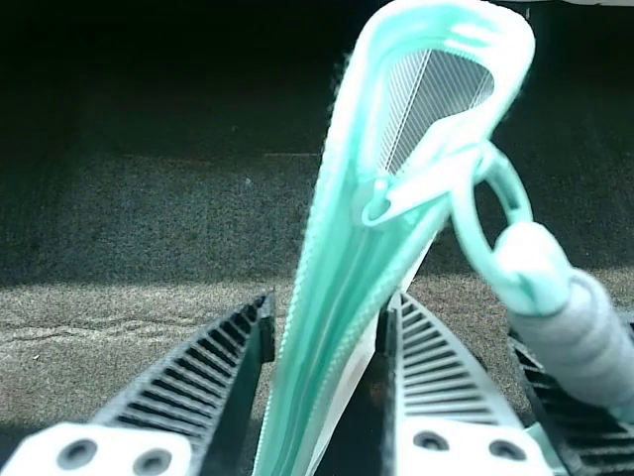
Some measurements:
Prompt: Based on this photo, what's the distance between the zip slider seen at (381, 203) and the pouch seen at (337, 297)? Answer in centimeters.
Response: About 2.6cm, straight-line.

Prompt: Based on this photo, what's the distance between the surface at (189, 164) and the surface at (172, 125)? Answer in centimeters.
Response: About 3.0cm, straight-line.

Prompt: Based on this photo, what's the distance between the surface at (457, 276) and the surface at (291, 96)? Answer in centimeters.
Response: About 16.8cm, straight-line.

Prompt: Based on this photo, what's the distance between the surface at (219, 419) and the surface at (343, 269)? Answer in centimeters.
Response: About 4.4cm, straight-line.

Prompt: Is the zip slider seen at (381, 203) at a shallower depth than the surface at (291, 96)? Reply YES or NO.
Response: YES

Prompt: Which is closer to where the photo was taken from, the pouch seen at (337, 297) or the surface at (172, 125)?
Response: Pretty sure it's the pouch seen at (337, 297).

